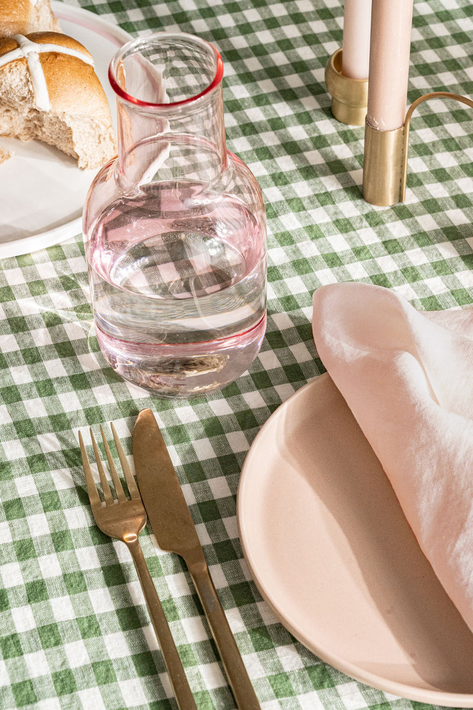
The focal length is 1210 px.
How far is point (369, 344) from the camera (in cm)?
57.6
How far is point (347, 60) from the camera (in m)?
0.738
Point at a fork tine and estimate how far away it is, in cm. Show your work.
Pixel: (88, 475)
Endpoints: (78, 432), (96, 504)
Apparent size = √((96 - 78)² + (504 - 432)²) = 74 px
True size ≈ 3.5 cm
Distance from the camera = focal length · true size / apparent size = 1210 · 3.5 / 74 = 57.2 cm
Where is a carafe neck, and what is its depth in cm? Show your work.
Pixel: (169, 110)
Endpoints: (166, 34), (171, 180)
Apparent size = √((171 - 166)² + (180 - 34)²) = 146 px
True size ≈ 6.6 cm
Distance from the camera = focal length · true size / apparent size = 1210 · 6.6 / 146 = 54.7 cm
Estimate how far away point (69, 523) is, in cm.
56.7
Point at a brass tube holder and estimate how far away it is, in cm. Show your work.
Pixel: (346, 92)
Endpoints: (331, 54), (358, 125)
Apparent size = √((358 - 331)² + (125 - 54)²) = 76 px
True size ≈ 4.6 cm
Distance from the camera = focal length · true size / apparent size = 1210 · 4.6 / 76 = 73.2 cm
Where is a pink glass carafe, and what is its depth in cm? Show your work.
Pixel: (174, 228)
Endpoints: (163, 32), (185, 396)
Apparent size = √((185 - 163)² + (396 - 32)²) = 365 px
True size ≈ 17.5 cm
Distance from the camera = focal length · true size / apparent size = 1210 · 17.5 / 365 = 58.0 cm
